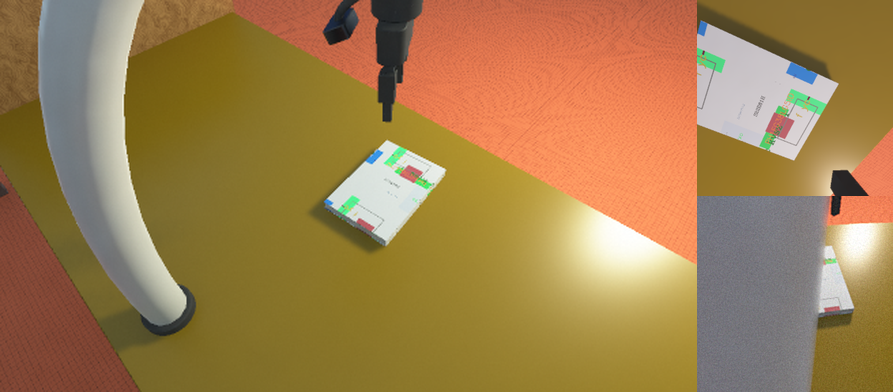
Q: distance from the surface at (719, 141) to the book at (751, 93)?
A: 12.3 cm
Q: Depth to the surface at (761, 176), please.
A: 39.5 cm
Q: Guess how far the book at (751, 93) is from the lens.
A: 32.9 cm
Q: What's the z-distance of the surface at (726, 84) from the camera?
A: 31.7 cm
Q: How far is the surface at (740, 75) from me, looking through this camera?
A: 31.9 cm
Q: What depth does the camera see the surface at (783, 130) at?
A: 35.4 cm
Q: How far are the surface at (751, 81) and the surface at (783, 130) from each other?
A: 10.4 cm
